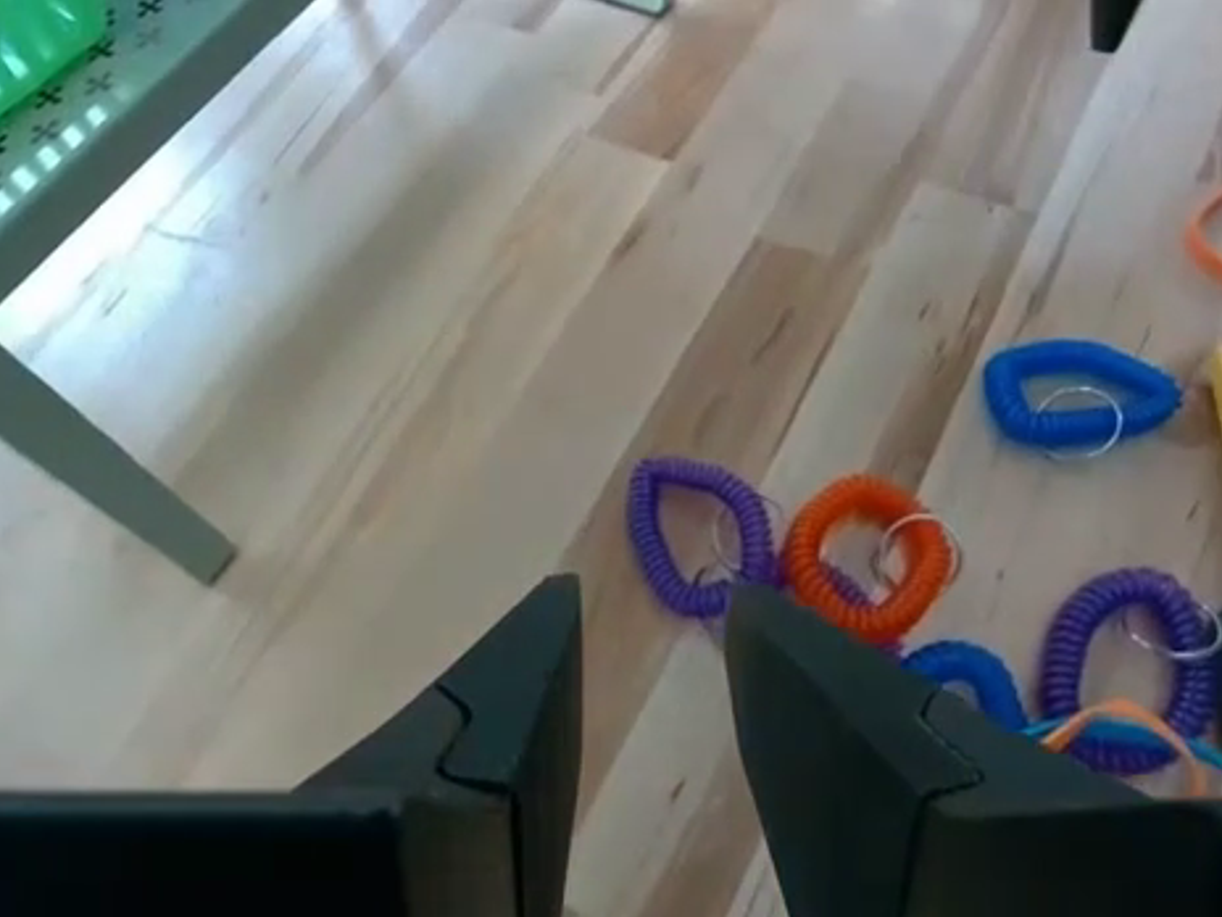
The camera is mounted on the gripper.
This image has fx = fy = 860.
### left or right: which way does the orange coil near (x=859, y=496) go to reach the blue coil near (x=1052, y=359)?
right

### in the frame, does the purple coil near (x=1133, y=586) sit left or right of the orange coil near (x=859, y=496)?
right

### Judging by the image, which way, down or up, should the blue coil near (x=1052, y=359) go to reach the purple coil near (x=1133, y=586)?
down

